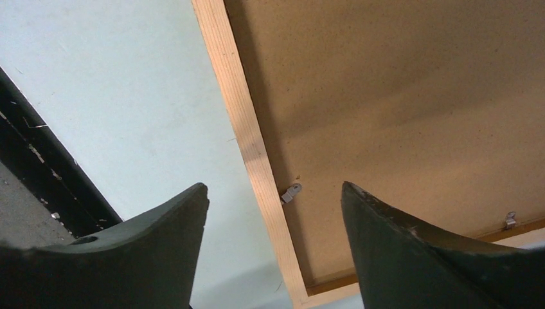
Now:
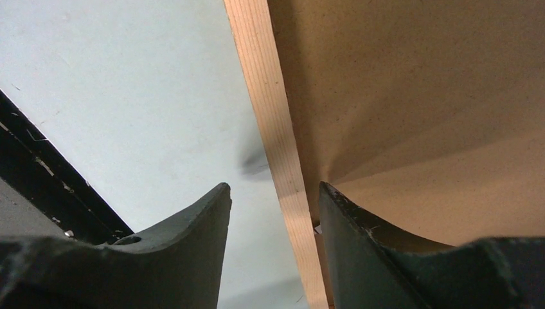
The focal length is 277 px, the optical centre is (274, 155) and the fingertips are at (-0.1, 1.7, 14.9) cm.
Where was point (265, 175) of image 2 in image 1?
[233, 149]
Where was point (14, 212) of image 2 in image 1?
[5, 193]
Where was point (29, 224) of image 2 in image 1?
[18, 206]
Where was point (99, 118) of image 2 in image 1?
[89, 98]
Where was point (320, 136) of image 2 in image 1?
[275, 105]
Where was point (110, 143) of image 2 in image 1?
[97, 122]
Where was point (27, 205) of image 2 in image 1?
[18, 184]
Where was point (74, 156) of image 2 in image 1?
[65, 134]
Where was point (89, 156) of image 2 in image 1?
[78, 136]
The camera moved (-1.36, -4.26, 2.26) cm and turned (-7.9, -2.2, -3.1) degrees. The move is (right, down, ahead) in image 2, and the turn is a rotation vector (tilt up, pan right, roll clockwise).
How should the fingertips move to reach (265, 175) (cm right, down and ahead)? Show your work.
Same point in image 1: (233, 149)
Lens distortion: small
Without the rotation = (233, 149) rotated by (7.9, 2.2, 3.1) degrees = (245, 109)
Parallax in y = 109 − 175 = -66 px
Pixels from centre = 109 − 155 = -46 px
Depth = (focal length × move down − pixels from centre × move ahead) ÷ parallax = (277 × (-4.26) − (-46) × 2.26) ÷ (-66) = (-1180.02 − (-103.96)) ÷ (-66) = -1076.06 ÷ (-66) = 16.3 cm
Right of the camera = (x − centre x) × depth ÷ focal length = (265 − 274) × 16.3 ÷ 277 = -0.5 cm
Down from the camera = (y − centre y) × depth ÷ focal length = (175 − 155) × 16.3 ÷ 277 = 1.2 cm
From the fingertips = (right, down, depth) − fingertips = (-0.5, 1.2, 16.3) − (-0.1, 1.7, 14.9) = (-0.4, -0.5, 1.4) cm
If I closed now, would that point be between the fingertips? maybe
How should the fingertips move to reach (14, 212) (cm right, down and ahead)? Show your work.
Same point in image 1: (5, 193)
Lens distortion: small
Without the rotation = (5, 193) rotated by (7.9, 2.2, 3.1) degrees = (26, 140)
Parallax in y = 140 − 212 = -72 px
Pixels from centre = 140 − 155 = -15 px
Depth = (focal length × move down − pixels from centre × move ahead) ÷ parallax = (277 × (-4.26) − (-15) × 2.26) ÷ (-72) = (-1180.02 − (-33.9)) ÷ (-72) = -1146.12 ÷ (-72) = 15.9 cm
Right of the camera ≈ -15.1 cm
Down from the camera ≈ 3.3 cm
From the fingertips = (right, down, depth) − fingertips = (-15.1, 3.3, 15.9) − (-0.1, 1.7, 14.9) = (-15.0, 1.6, 1.0) cm
If I closed now, would that point be between the fingertips? no
